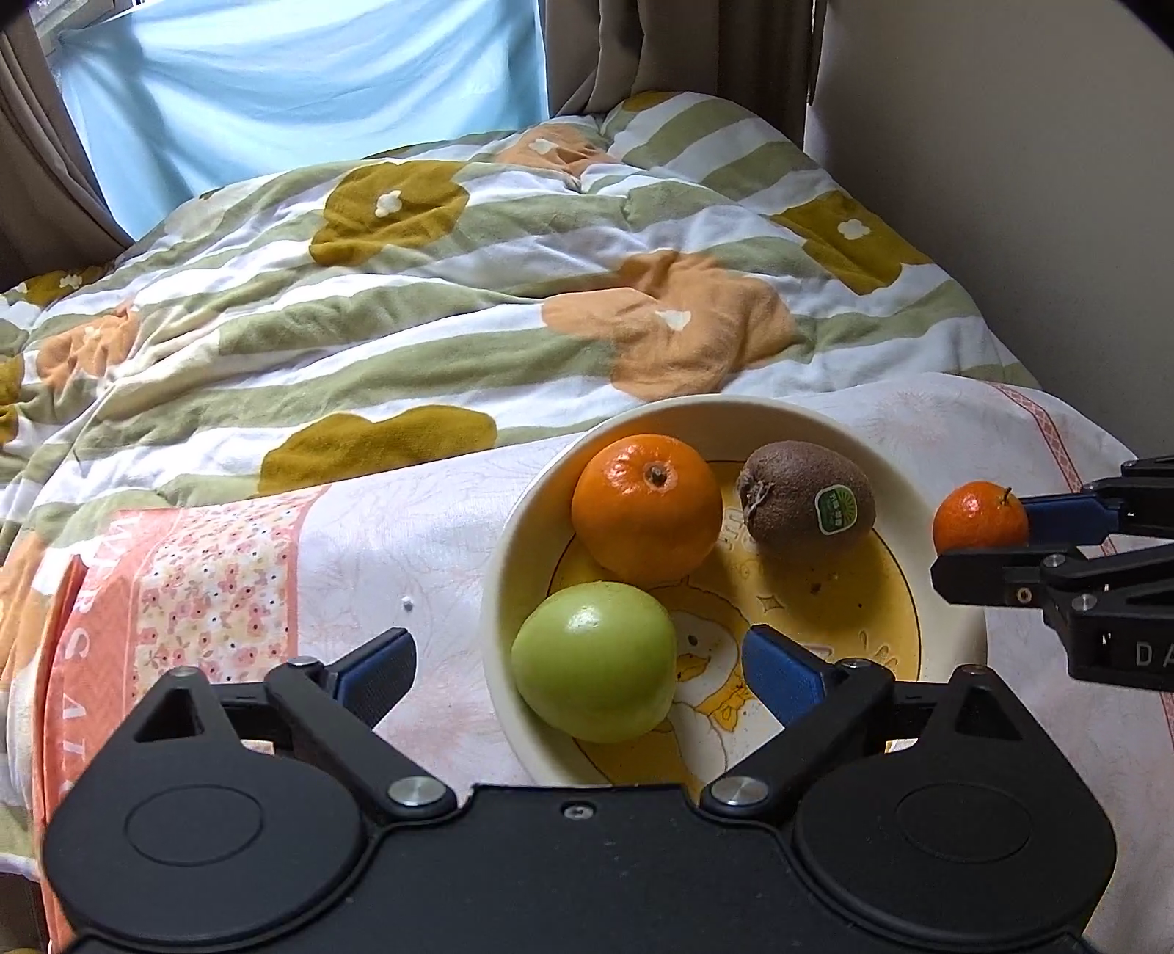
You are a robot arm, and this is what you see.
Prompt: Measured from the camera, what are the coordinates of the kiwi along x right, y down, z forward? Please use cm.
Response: (8.6, -0.2, 19.2)

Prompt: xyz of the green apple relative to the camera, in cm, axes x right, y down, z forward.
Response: (0.5, 4.7, 15.4)

